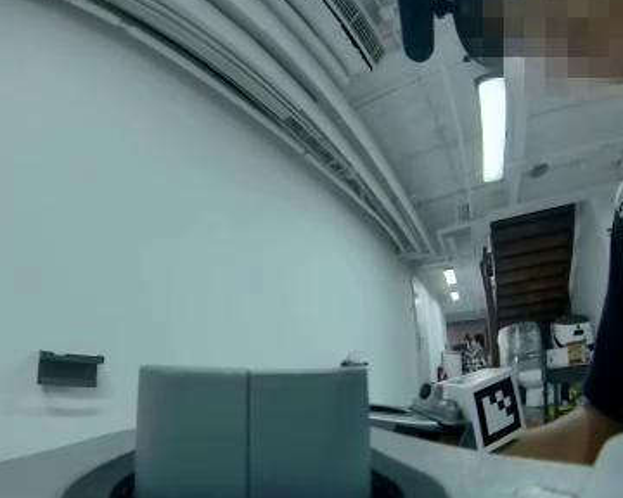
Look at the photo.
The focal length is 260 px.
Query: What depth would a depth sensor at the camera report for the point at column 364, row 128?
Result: 1.76 m
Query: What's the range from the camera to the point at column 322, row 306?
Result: 1.74 m
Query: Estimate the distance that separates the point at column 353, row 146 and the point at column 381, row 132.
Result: 0.33 m
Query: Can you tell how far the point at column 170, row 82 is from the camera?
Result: 1.11 m
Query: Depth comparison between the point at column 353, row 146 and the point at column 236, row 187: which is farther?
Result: the point at column 353, row 146
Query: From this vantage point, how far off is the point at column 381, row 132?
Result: 2.25 m
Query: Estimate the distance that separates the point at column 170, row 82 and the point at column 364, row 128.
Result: 1.22 m
